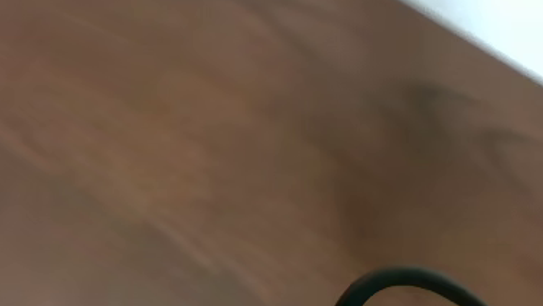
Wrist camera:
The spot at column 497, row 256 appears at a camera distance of 42 cm.
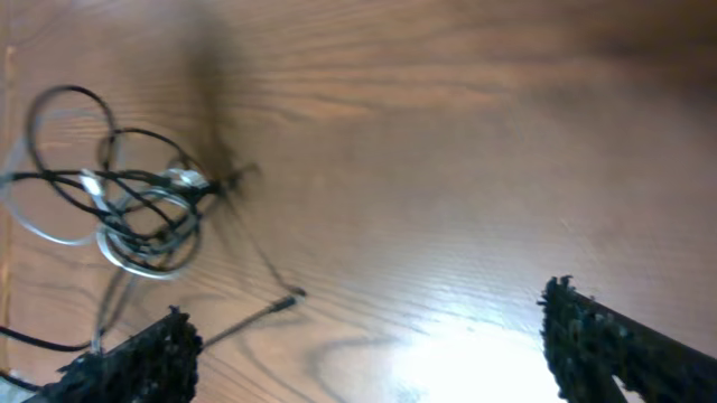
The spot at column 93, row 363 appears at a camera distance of 7 cm.
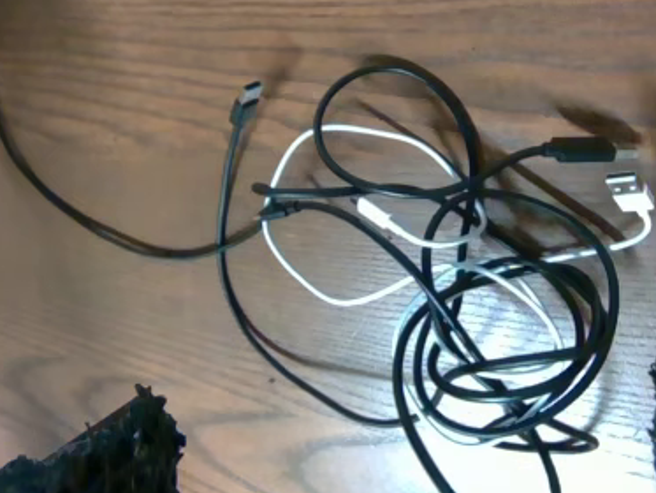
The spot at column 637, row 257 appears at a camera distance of 27 cm.
